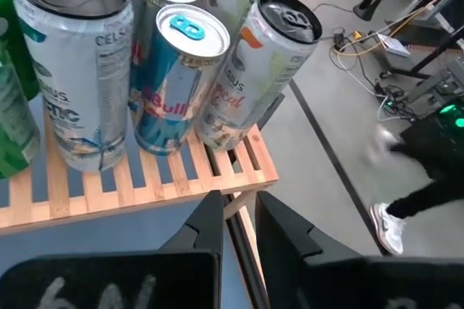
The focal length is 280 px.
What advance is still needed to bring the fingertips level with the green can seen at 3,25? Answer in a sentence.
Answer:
Ignoring sideways offset, the green can seen at 3,25 is ahead of the fingertips along the approach axis by 4.4 inches.
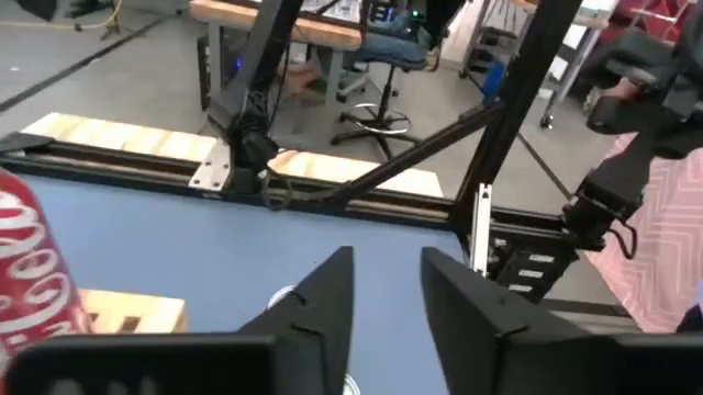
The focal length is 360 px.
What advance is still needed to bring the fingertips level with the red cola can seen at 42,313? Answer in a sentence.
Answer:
Ignoring sideways offset, the red cola can seen at 42,313 is ahead of the fingertips along the approach axis by 0.8 inches.
